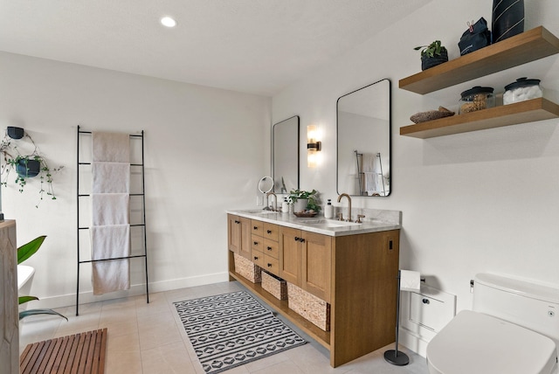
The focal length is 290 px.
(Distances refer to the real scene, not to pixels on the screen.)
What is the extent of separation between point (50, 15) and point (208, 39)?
1.22 m

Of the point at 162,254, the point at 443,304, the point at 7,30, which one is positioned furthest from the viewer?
the point at 162,254

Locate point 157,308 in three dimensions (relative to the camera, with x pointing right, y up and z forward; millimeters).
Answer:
(-1327, -1318, 3145)

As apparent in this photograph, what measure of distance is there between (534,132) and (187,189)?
3443mm

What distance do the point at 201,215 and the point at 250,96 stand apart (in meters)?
1.84

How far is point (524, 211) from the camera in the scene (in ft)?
5.50

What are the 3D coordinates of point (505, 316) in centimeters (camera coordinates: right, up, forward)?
(124, -71, 158)

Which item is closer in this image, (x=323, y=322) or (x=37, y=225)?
(x=323, y=322)

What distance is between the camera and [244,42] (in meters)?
2.72

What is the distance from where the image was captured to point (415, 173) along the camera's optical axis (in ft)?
7.44

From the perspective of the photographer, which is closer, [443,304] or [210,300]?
[443,304]

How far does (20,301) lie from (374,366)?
2.41 meters

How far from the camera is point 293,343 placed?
240 cm

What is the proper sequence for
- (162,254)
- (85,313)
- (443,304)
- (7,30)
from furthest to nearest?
(162,254) → (85,313) → (7,30) → (443,304)

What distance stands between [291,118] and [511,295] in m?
2.91

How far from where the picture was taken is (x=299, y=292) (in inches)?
102

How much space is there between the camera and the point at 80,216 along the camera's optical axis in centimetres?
324

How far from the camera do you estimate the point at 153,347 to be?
2.36 meters

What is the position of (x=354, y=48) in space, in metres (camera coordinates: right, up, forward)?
(0.72, 1.34, 2.80)

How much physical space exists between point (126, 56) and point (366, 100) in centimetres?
249

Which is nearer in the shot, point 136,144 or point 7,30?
point 7,30

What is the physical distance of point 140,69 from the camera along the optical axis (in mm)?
3348

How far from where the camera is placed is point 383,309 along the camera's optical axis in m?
2.30
